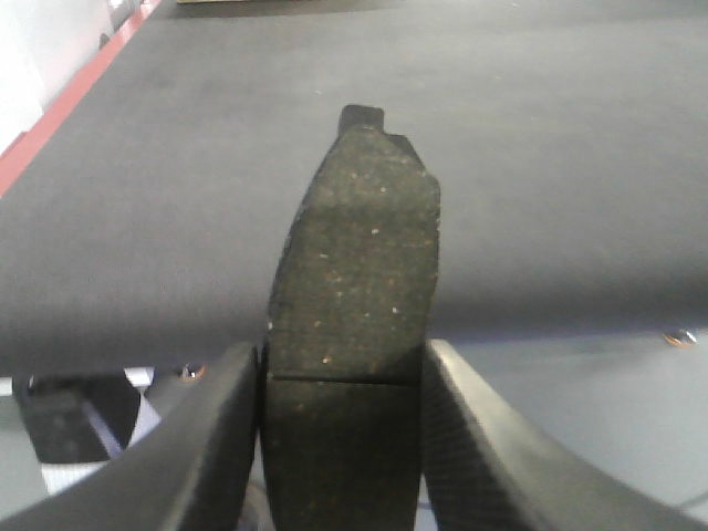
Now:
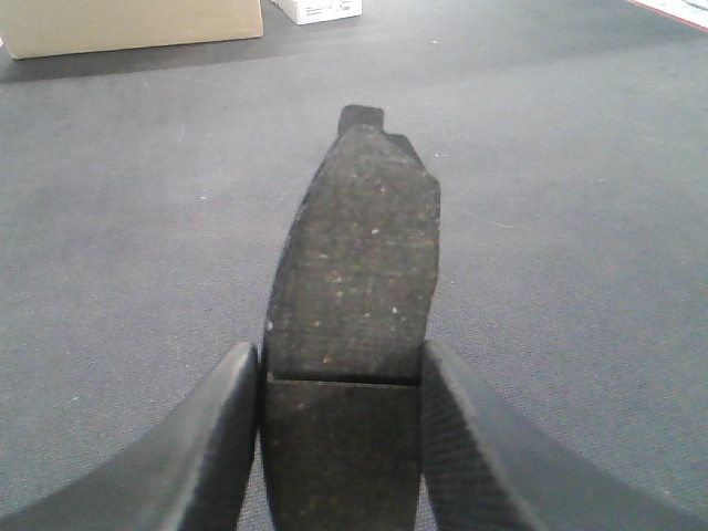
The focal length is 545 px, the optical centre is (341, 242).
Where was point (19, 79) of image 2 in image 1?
[183, 16]
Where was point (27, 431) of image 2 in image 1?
[211, 192]
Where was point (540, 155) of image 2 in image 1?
[580, 81]
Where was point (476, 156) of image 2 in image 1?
[528, 79]
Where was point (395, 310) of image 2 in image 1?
moved
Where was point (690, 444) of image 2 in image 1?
[628, 230]
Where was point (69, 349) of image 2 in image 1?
[232, 159]
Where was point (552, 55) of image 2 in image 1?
[614, 18]
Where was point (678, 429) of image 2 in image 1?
[623, 223]
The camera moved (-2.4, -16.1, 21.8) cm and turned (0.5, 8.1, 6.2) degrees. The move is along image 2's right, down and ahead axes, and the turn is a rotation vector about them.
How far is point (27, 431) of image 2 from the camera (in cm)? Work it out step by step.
Match in image 1: (211, 192)
Lens distortion: small
Corrected for the turn = (211, 192) rotated by (-0.5, -8.1, -6.2) degrees = (122, 214)
Disparity in y = 214 - 431 = -217 px
Pixels from centre = 214 - 242 = -28 px
Depth = (focal length * move down - pixels from centre * move ahead) / disparity = (545 * (-16.1) - (-28) * 21.8) / (-217) = (-8774.5 - (-610.4)) / (-217) = -8164.1 / (-217) = 37.6 cm
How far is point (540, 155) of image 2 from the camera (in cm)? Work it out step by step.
Match in image 1: (580, 81)
Lens distortion: small
Corrected for the turn = (580, 81) rotated by (-0.5, -8.1, -6.2) degrees = (475, 74)
Disparity in y = 74 - 155 = -81 px
Pixels from centre = 74 - 242 = -168 px
Depth = (focal length * move down - pixels from centre * move ahead) / disparity = (545 * (-16.1) - (-168) * 21.8) / (-81) = (-8774.5 - (-3662.4)) / (-81) = -5112.1 / (-81) = 63.1 cm
